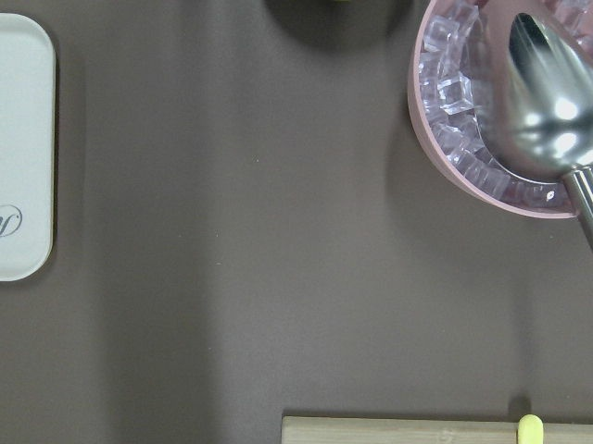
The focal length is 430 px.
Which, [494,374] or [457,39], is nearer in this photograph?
[457,39]

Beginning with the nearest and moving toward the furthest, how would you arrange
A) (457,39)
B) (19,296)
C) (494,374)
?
(457,39)
(19,296)
(494,374)

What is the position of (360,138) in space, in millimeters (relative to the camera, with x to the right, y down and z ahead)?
(57, -74, 385)

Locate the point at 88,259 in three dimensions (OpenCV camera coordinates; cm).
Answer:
(-18.1, 3.4, 37.1)

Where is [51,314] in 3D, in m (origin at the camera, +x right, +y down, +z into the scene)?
(-0.212, 0.082, 0.369)

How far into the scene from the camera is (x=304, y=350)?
381 mm

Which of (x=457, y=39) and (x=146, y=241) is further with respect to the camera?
(x=146, y=241)

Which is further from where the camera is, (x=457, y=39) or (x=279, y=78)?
(x=279, y=78)

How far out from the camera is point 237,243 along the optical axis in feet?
1.241

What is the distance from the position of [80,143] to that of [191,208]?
111 mm

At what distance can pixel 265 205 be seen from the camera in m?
0.380

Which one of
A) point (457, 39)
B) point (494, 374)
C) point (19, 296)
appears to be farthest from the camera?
point (494, 374)

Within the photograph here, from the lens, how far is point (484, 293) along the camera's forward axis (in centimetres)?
39.1

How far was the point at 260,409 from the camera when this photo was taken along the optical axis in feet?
1.243

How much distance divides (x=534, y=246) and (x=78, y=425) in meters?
0.436

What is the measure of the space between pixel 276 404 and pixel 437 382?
0.147m

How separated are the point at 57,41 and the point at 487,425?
51.0cm

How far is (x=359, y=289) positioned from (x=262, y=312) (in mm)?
88

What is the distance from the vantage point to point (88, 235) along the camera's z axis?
1.218ft

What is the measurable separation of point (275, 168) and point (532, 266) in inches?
9.91

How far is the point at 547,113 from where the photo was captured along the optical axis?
29.4cm

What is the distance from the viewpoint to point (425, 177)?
388mm

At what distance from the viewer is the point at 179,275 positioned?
14.78 inches
